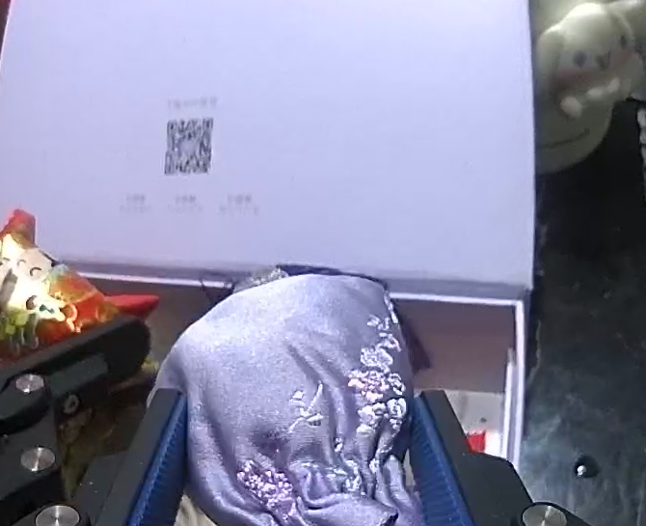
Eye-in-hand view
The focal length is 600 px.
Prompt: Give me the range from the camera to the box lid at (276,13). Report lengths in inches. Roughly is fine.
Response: About 7 inches.

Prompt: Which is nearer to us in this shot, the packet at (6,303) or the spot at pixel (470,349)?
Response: The packet at (6,303) is closest.

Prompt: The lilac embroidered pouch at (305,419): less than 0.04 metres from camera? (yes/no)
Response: No

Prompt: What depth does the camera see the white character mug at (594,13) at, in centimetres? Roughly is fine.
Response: The depth is 19 centimetres.

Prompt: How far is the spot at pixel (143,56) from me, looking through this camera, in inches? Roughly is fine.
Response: It's about 8 inches away.

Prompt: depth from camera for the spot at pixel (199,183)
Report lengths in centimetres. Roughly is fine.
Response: The spot at pixel (199,183) sits about 19 centimetres away.

